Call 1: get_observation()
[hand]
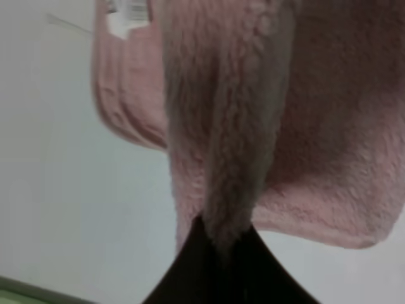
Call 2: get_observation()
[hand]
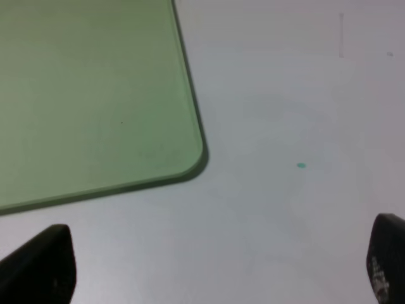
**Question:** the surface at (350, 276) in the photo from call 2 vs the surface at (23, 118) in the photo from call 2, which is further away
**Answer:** the surface at (23, 118) in the photo from call 2

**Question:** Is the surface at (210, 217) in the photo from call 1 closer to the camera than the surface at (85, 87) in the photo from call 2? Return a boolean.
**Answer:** true

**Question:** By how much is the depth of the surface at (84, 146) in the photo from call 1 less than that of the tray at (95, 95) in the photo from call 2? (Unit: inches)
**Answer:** 8 inches

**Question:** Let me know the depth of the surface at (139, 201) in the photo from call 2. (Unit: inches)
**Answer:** approximately 15 inches

